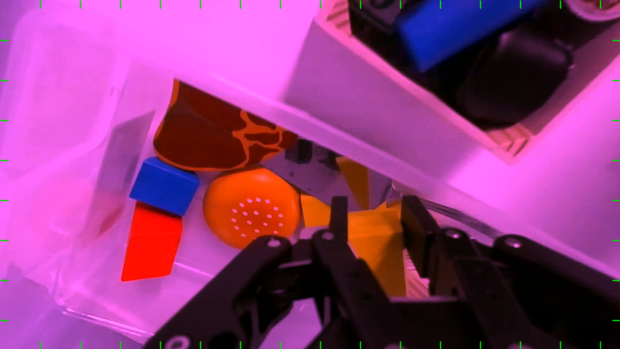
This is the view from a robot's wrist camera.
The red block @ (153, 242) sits 23.4 cm from the camera.
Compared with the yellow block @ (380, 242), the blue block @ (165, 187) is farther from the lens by 6.8 cm.
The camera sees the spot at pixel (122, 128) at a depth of 19.5 cm.
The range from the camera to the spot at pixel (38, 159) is 26.6 cm.
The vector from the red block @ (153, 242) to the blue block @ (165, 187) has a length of 3.8 cm.
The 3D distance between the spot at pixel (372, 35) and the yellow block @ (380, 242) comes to 10.9 cm.
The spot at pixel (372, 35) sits 18.9 cm from the camera.
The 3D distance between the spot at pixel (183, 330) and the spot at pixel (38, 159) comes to 25.7 cm.
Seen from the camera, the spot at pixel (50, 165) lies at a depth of 26.9 cm.
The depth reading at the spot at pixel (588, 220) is 27.8 cm.
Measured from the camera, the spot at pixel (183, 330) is 8.3 cm away.
